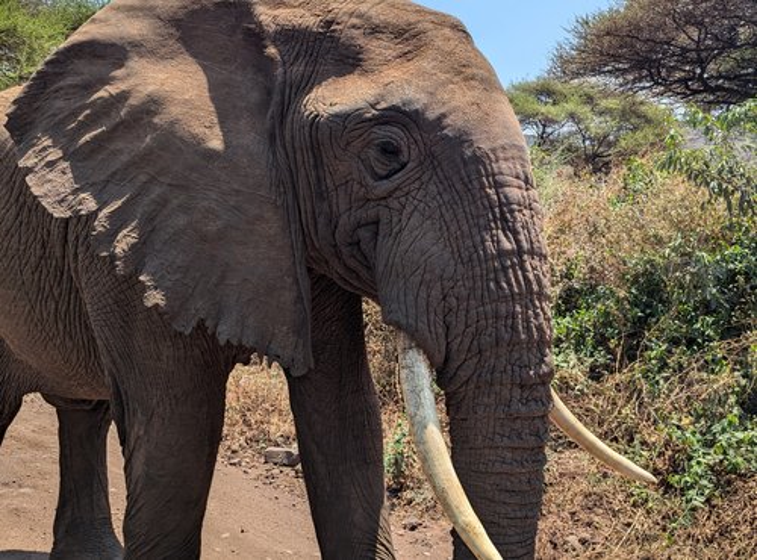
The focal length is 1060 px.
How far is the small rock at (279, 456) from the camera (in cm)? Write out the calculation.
Opposite edges: (262, 454), (299, 458)
True size ≈ 22.3 cm
Size in pixels = √((299 - 262)² + (458 - 454)²) = 37 px
Distance = focal length · true size / size in pixels = 1060 · 22.3 / 37 = 638.9 cm
